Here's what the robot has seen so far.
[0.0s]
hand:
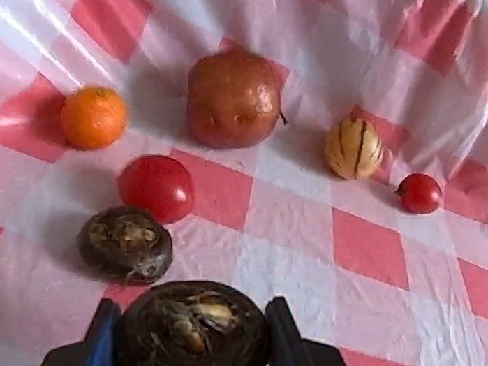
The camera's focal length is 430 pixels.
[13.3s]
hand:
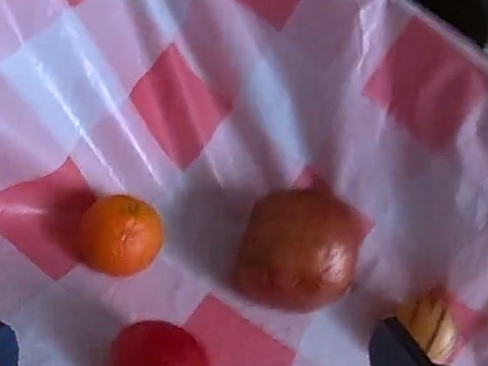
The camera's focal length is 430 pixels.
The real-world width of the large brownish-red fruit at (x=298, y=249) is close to 6.0 cm.
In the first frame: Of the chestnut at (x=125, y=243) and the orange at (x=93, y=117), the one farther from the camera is the orange.
